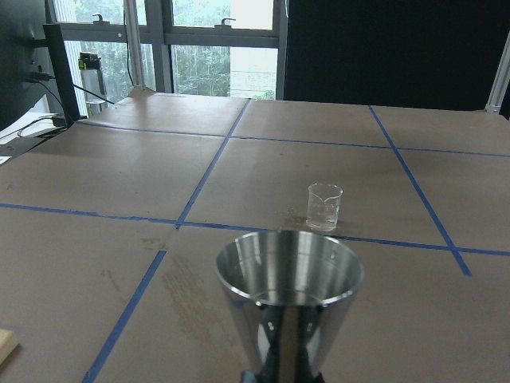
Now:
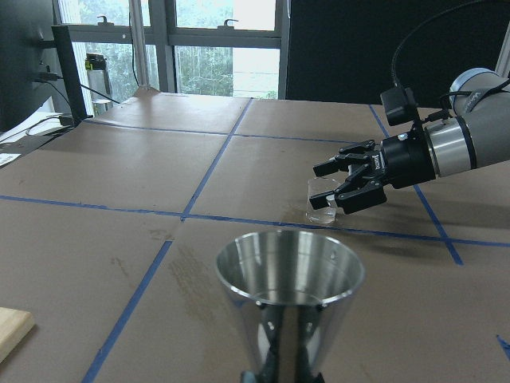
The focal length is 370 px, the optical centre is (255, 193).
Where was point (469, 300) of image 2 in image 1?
[479, 315]
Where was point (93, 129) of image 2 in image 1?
[86, 131]
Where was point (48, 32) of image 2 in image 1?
[39, 31]
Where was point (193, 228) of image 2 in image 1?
[188, 237]
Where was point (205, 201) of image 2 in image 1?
[201, 207]
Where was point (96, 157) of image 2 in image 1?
[88, 160]
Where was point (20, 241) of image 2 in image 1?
[5, 251]
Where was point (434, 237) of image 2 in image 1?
[441, 246]
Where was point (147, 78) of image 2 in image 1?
[142, 78]
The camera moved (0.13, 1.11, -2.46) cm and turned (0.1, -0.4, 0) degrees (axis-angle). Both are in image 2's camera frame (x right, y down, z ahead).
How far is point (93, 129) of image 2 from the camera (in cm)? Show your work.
Same point in image 1: (86, 131)
Lens distortion: small
With the camera's turn undone = (86, 131) rotated by (-0.1, 0.4, 0) degrees = (89, 132)
Disparity in x = 89 - 93 = -4 px, too small to triangulate
Depth by eye ≈ 93.5 cm
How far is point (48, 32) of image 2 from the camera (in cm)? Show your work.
Same point in image 1: (39, 31)
Lens distortion: small
With the camera's turn undone = (39, 31) rotated by (-0.1, 0.4, 0) degrees = (43, 32)
Disparity in x = 43 - 48 = -5 px, too small to triangulate
Depth by eye ≈ 101.0 cm
